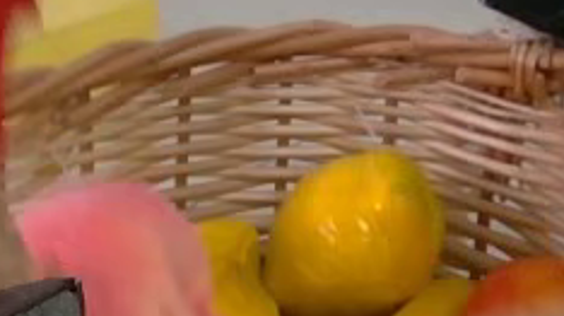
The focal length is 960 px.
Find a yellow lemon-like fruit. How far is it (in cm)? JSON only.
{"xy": [353, 252], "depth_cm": 27.1}
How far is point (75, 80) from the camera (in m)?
0.30
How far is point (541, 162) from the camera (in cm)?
27.3
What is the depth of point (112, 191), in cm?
21.4
